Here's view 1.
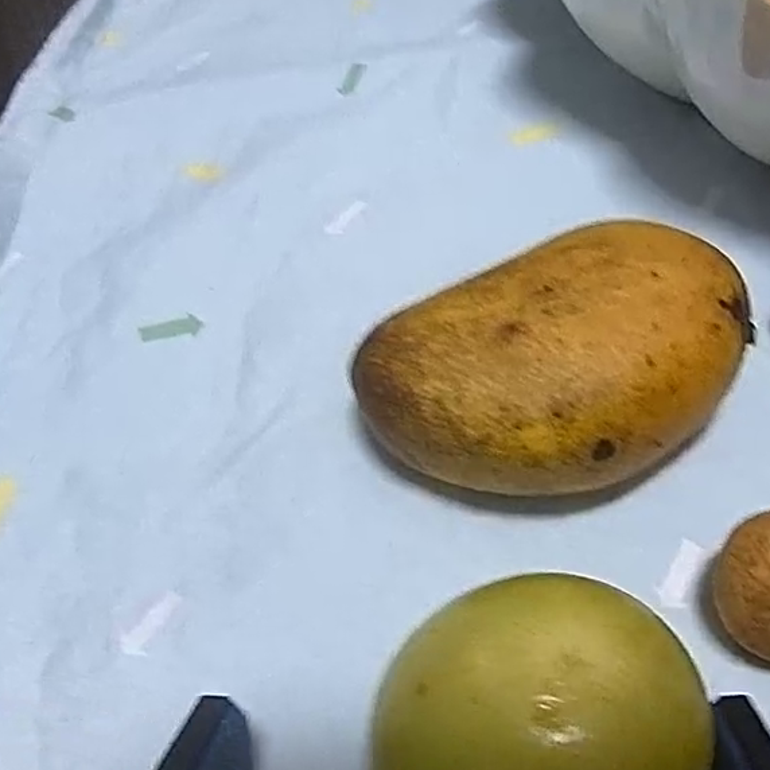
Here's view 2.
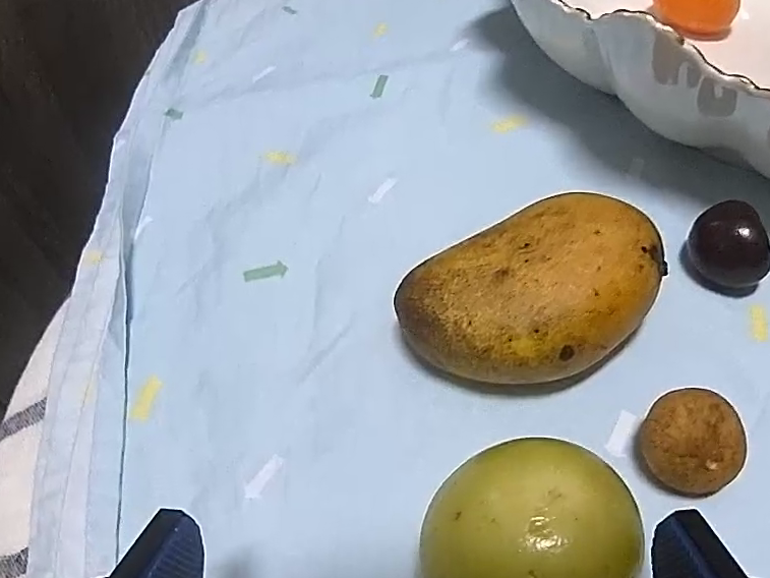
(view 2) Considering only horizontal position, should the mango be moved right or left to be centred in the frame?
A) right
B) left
B
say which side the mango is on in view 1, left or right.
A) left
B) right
B
